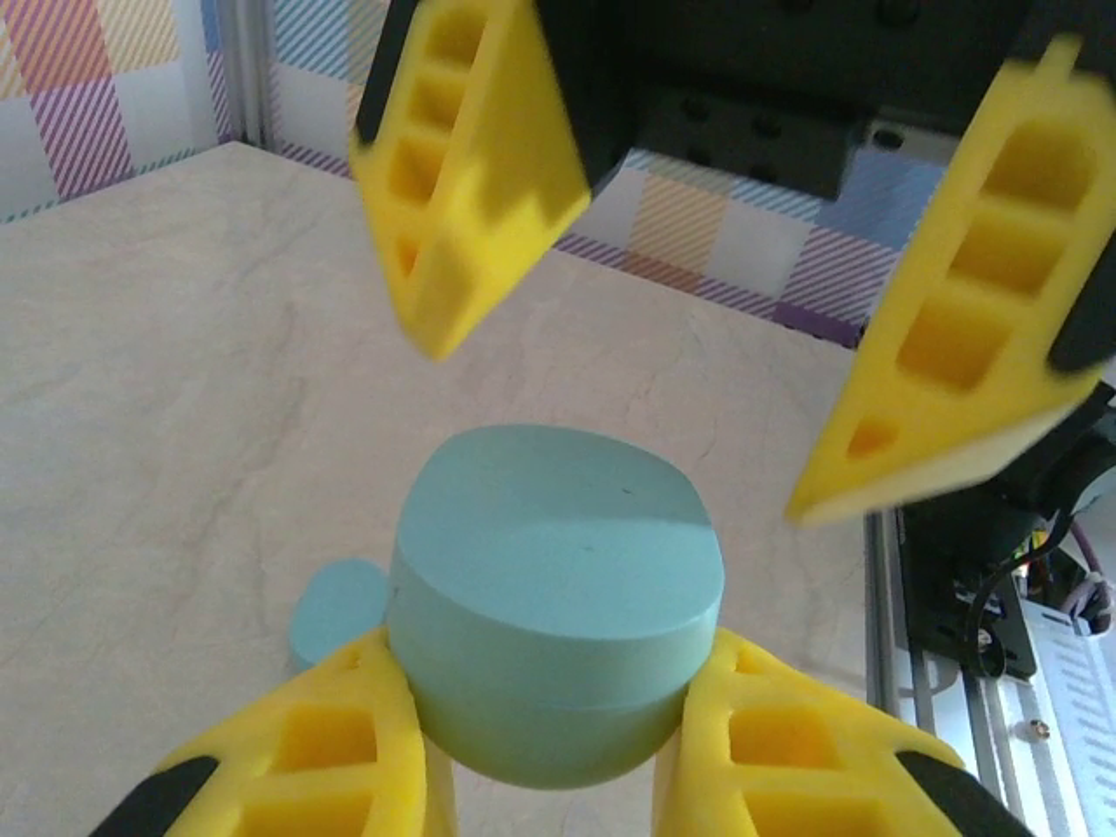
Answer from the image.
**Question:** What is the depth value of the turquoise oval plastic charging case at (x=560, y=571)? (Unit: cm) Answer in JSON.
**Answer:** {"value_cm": 7.2}

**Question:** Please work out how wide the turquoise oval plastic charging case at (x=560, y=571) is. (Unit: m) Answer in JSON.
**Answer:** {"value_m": 0.035}

